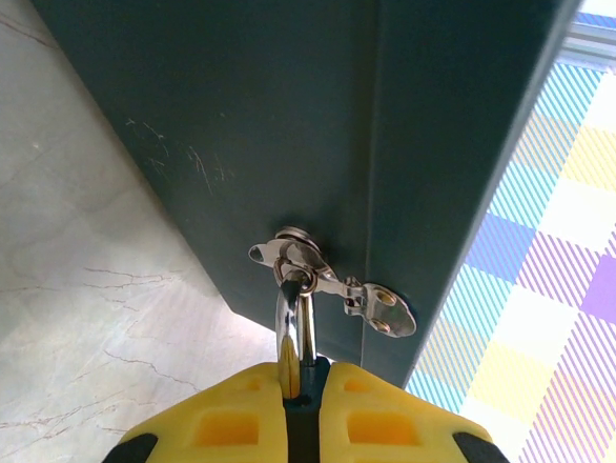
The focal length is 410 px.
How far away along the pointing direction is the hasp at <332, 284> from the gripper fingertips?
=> approx. 1.4 cm
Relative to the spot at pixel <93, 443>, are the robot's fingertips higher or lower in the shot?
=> higher
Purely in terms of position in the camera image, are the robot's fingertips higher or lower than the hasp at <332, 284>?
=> lower
